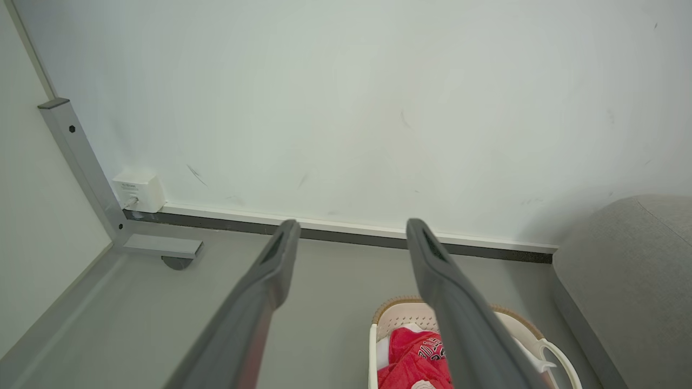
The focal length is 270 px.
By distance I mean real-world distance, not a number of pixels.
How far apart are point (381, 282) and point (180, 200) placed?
579mm

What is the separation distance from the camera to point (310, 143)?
0.59m

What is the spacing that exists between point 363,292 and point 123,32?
0.73 m

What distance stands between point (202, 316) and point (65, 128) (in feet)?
1.40

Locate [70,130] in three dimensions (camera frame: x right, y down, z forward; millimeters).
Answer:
(-480, -134, 434)

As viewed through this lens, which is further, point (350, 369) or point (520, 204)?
point (520, 204)

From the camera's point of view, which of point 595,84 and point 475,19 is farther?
point 595,84

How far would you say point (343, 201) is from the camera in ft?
2.26

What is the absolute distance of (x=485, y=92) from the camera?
1.679ft

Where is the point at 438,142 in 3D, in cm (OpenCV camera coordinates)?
(20.6, -14.3, 58.0)

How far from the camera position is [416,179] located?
0.64 meters

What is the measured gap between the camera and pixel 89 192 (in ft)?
1.60

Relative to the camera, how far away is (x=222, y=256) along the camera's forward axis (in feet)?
2.23

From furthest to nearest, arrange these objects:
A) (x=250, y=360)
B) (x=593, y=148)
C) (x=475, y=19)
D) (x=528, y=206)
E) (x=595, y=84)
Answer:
1. (x=528, y=206)
2. (x=593, y=148)
3. (x=595, y=84)
4. (x=475, y=19)
5. (x=250, y=360)

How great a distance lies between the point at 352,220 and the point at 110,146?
62.6cm

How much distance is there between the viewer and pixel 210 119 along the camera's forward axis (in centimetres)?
56.8

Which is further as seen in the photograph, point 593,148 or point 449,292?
point 593,148

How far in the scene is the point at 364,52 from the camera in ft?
1.58

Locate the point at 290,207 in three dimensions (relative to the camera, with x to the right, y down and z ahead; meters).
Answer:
(-0.149, 0.003, 0.706)

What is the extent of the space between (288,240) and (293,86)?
0.50m

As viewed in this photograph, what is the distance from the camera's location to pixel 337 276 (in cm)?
67.2

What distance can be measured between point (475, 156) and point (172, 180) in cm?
74.7

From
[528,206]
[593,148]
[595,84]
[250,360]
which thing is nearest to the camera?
[250,360]
